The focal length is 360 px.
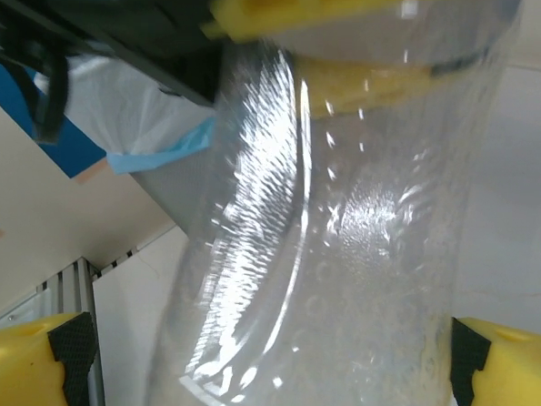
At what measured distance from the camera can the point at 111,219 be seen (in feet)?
1.999

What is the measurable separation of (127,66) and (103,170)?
0.315 metres

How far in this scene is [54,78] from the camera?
0.374 ft

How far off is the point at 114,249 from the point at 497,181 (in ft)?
1.962

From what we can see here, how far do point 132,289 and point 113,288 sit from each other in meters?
0.040

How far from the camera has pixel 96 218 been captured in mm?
596

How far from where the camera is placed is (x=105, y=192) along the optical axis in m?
0.580

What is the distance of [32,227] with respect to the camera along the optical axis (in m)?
0.550

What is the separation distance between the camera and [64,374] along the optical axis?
8.1 centimetres

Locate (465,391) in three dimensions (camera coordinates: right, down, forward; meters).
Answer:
(0.047, 0.045, 0.085)

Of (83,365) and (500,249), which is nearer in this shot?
(83,365)

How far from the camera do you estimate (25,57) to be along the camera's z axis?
10.9cm

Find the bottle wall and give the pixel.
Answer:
[337, 260]

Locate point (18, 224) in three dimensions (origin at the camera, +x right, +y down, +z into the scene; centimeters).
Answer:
(-38.9, 3.3, 53.8)

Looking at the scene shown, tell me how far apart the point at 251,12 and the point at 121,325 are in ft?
1.569

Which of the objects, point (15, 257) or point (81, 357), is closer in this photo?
point (81, 357)

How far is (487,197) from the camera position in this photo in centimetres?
38.9

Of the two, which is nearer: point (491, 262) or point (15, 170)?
point (491, 262)
